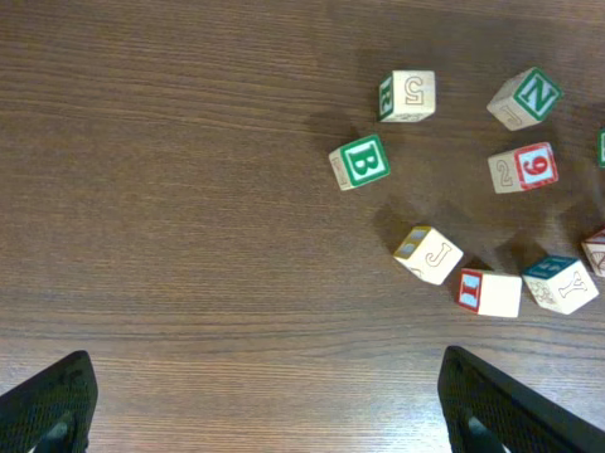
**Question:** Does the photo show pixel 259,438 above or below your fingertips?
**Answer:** In the photo, pixel 259,438 is below the fingertips.

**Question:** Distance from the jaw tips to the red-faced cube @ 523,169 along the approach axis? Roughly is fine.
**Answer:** Still 21 centimetres.

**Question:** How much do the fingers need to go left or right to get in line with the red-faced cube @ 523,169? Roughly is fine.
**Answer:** Probably 18 centimetres to the right.

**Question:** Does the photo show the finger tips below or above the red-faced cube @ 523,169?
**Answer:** In the photo, the finger tips are below the red-faced cube @ 523,169.

